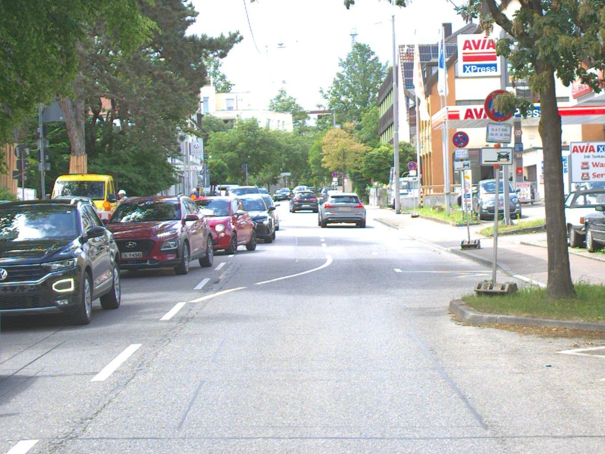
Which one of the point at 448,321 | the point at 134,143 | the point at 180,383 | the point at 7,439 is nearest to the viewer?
the point at 7,439

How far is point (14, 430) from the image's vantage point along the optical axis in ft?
31.7

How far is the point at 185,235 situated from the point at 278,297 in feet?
25.4

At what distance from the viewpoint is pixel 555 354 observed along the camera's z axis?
1421cm

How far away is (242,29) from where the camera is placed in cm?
5291

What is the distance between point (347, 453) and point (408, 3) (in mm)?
13643

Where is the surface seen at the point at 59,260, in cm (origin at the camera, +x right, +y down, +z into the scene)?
(-286, 40, 1800)

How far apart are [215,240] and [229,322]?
1399cm

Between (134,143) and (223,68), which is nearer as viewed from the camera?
(223,68)

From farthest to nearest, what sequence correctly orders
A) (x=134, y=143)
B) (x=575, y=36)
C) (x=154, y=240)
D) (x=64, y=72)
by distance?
1. (x=134, y=143)
2. (x=64, y=72)
3. (x=154, y=240)
4. (x=575, y=36)

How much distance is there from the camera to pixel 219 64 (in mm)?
50772

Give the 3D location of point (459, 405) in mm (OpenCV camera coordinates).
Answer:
(1112, 1254, 10827)

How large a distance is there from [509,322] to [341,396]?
5.89 meters

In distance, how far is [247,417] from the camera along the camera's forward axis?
10152 millimetres

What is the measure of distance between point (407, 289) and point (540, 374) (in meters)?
11.4

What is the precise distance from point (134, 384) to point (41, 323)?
6.54 metres

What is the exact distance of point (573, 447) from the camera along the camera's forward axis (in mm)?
9012

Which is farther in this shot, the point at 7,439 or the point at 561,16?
the point at 561,16

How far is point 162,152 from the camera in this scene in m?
77.4

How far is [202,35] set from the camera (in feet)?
173

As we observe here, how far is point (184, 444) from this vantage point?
29.5ft

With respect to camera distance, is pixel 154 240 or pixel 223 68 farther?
pixel 223 68

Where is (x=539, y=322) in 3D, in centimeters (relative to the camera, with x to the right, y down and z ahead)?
(256, 103, 1650)
